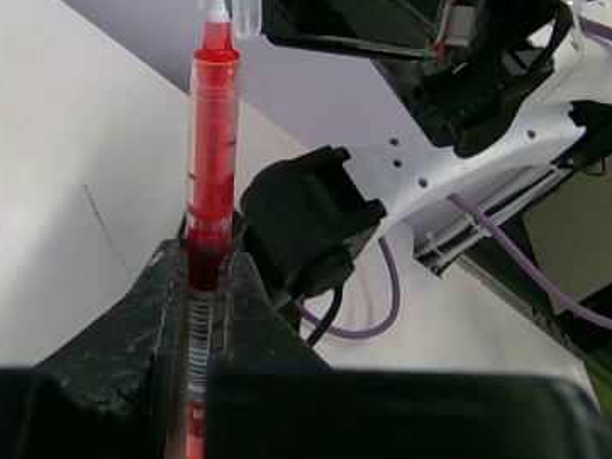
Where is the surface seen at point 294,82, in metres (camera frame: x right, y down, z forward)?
(-0.014, -0.163, 0.728)

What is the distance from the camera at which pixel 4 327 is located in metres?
0.384

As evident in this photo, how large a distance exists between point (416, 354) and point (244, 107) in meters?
0.319

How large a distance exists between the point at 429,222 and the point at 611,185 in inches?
116.74

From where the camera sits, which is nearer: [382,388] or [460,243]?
[382,388]

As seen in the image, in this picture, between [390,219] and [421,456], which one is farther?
[390,219]

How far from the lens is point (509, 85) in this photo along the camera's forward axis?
311 mm

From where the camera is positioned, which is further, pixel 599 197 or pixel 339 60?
pixel 599 197

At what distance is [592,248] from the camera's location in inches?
133.10

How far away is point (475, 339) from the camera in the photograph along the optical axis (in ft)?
2.599

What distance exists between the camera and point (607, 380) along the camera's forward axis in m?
3.372

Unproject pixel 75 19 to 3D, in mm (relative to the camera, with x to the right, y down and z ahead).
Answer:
(-228, -208, 629)

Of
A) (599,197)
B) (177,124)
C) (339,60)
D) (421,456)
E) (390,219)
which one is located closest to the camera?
(421,456)

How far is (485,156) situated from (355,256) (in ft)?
0.378

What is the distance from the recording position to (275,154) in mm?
723

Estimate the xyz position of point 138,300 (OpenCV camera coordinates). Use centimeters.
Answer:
(-2.7, 1.2, 10.7)

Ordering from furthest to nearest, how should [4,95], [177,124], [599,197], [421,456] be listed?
1. [599,197]
2. [177,124]
3. [4,95]
4. [421,456]

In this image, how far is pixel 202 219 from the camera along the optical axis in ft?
0.430

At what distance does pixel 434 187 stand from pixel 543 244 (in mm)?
3385

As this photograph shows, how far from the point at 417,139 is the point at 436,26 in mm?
305

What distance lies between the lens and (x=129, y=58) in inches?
25.74

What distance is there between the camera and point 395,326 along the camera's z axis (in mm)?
691

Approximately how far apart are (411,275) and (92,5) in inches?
18.18
